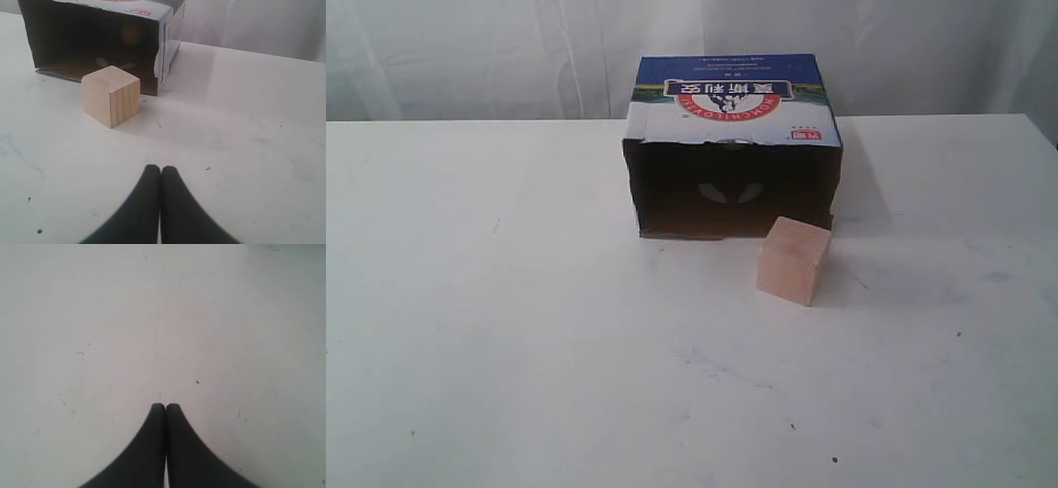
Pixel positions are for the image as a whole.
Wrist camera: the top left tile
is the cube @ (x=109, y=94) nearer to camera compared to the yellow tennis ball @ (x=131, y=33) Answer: yes
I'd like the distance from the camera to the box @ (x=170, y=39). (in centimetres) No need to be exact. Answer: about 50 cm
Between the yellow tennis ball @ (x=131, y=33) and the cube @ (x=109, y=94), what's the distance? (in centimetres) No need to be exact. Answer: about 30 cm
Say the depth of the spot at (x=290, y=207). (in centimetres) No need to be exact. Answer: about 31 cm
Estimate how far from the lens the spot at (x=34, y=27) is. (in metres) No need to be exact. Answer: about 0.47 m
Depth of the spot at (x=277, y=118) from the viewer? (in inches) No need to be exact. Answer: about 18 in
